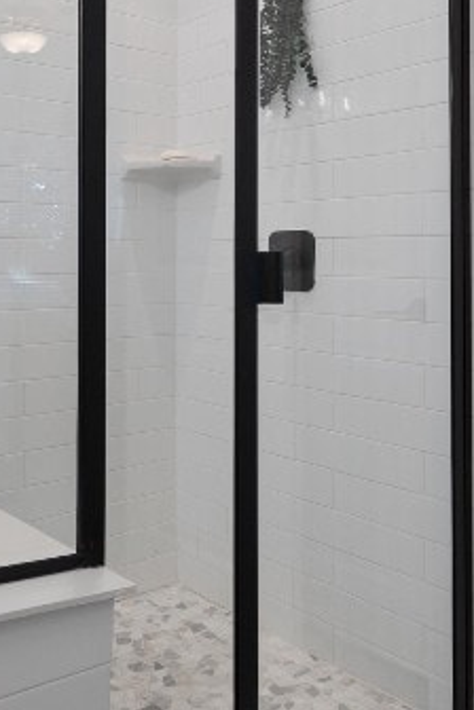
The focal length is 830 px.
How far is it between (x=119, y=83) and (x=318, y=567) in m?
1.05

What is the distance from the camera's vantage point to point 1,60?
47.6 inches

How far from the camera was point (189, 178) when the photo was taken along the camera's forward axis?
1403 mm

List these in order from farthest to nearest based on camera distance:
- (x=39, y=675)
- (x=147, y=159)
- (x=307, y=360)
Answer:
(x=307, y=360)
(x=147, y=159)
(x=39, y=675)

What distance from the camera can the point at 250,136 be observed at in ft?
4.80

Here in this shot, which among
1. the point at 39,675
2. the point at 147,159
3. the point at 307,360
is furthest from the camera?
the point at 307,360

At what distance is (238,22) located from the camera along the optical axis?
1.43 metres

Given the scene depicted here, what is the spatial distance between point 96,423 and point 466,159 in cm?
116

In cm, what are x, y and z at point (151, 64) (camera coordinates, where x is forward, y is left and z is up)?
(132, 14, 48)

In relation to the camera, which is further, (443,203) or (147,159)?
(443,203)

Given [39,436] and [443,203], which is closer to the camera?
[39,436]

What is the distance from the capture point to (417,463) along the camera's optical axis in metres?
1.95

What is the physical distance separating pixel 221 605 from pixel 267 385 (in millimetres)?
390

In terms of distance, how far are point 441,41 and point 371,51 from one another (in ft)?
0.66

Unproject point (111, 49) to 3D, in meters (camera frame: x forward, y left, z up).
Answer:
(1.21, 0.19, 0.47)

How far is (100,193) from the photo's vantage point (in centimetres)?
120

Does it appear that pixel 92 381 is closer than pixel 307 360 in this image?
Yes

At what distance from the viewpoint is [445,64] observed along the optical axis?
189 centimetres

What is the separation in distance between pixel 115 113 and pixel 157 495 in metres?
0.63

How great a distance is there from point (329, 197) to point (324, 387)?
0.39 metres

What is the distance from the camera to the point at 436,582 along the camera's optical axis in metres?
2.00

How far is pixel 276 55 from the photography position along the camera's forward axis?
1530 mm

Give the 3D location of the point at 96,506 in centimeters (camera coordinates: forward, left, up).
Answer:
(124, 21, -22)
